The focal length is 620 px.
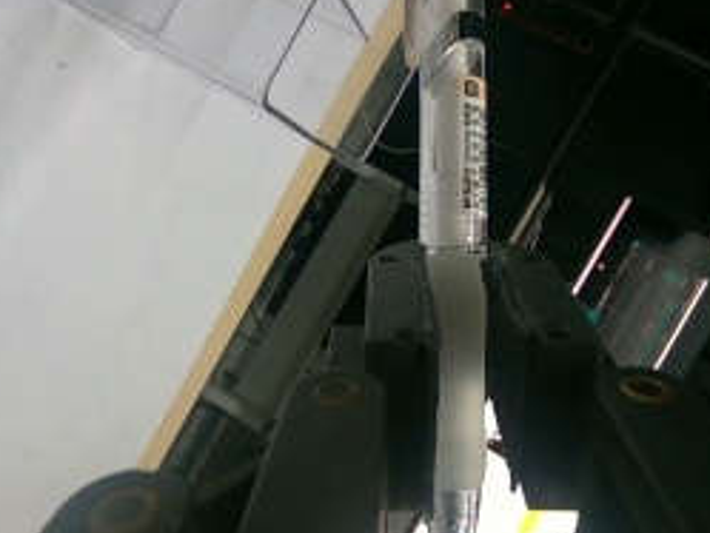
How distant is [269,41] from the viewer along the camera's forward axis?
0.173 metres

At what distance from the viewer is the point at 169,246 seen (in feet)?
1.108

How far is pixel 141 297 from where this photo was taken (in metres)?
0.340

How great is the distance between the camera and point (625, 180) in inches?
85.77

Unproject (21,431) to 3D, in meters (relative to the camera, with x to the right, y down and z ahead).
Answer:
(-0.160, 0.080, 0.311)

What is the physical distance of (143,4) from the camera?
0.186m

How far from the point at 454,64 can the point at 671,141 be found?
2.364m

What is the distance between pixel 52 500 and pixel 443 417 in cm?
35.5

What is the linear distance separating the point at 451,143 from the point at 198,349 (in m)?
0.369

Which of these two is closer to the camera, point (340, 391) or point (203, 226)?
point (340, 391)

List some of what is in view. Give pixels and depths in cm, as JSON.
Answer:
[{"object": "box", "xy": [209, 4], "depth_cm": 17.9}, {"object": "pen", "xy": [451, 161], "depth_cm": 9.2}]

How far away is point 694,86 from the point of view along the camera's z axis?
7.236 feet

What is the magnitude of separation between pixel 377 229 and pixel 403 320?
5.396ft

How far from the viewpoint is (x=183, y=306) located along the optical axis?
387mm

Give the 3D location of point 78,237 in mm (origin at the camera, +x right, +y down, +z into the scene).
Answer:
(-118, -12, 274)

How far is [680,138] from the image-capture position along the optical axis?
83.86 inches

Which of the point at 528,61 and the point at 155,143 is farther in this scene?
the point at 528,61

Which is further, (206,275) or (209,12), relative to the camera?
(206,275)
